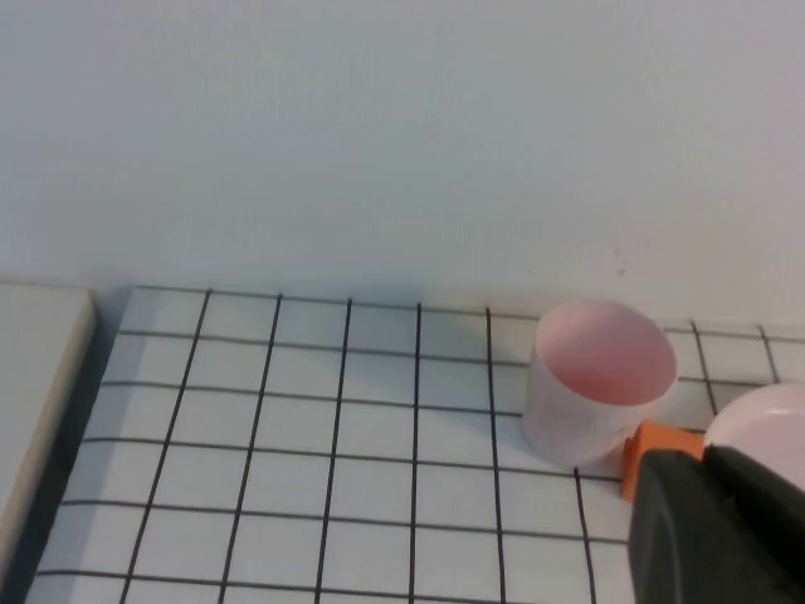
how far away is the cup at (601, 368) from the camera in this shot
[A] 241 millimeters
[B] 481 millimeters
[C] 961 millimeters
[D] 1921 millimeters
B
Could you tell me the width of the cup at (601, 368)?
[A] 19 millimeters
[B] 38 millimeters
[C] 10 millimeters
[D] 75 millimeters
D
